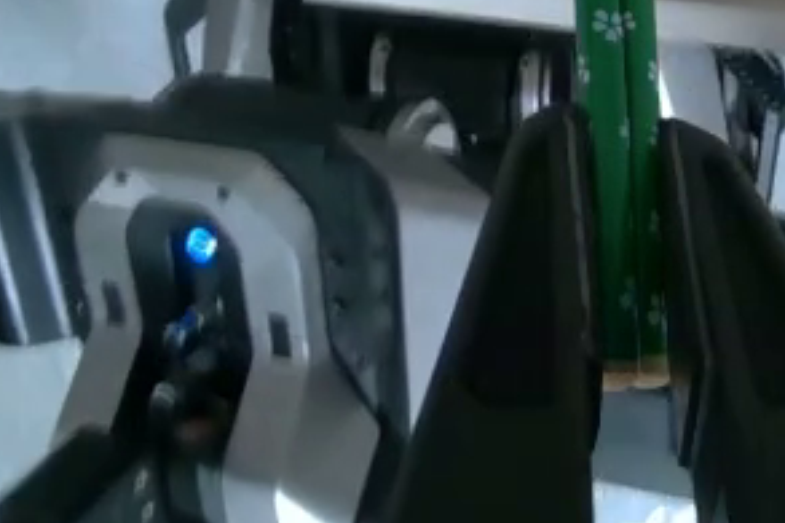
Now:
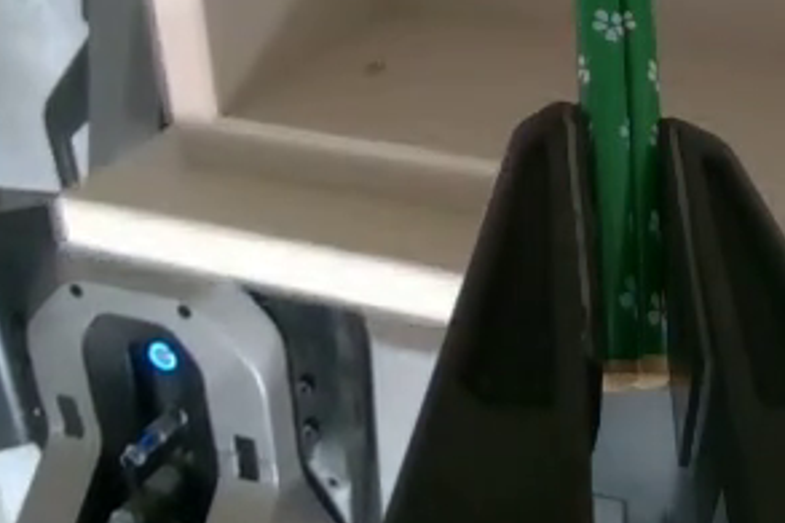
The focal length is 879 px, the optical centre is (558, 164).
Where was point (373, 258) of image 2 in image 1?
out of view
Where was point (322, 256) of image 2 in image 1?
out of view
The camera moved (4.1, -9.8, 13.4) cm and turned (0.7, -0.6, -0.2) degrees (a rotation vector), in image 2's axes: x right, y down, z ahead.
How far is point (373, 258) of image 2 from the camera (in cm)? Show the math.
Same point in image 1: out of view, so can't triangulate
Depth by eye ≈ 23.7 cm
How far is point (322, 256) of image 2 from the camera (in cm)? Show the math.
Same point in image 1: out of view, so can't triangulate
Depth by eye ≈ 24.0 cm
